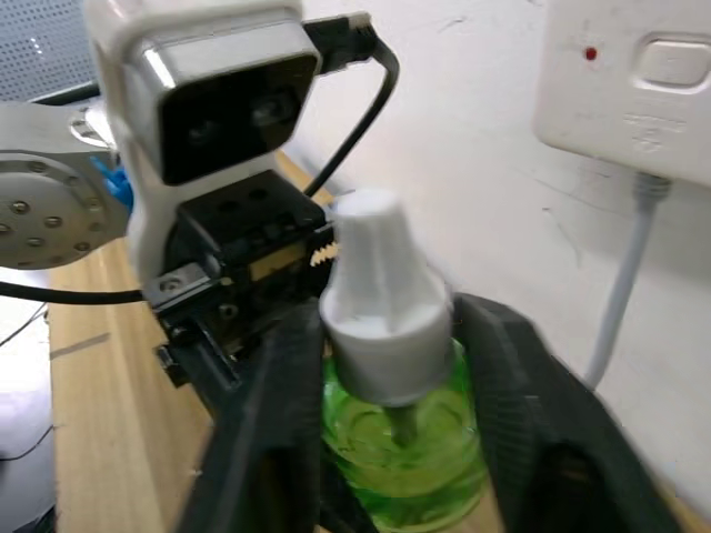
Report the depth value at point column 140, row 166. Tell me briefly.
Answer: Point column 140, row 166 sits 120 mm from the camera.
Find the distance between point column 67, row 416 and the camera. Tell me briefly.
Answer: From the viewpoint of this photo, point column 67, row 416 is 335 mm away.
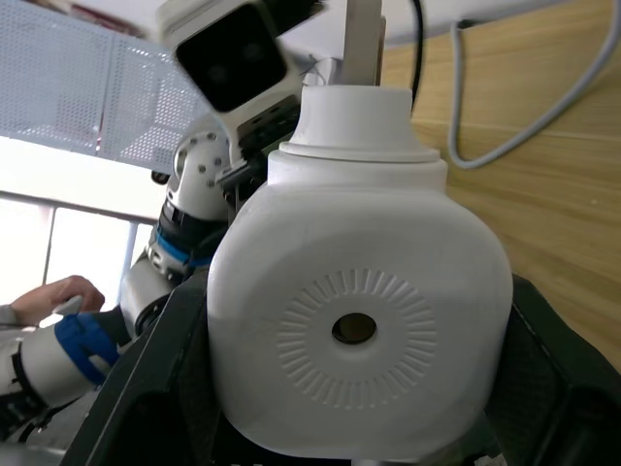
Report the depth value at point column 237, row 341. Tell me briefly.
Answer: Point column 237, row 341 sits 71 mm from the camera.
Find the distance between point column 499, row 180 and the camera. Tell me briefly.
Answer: From the viewpoint of this photo, point column 499, row 180 is 333 mm away.
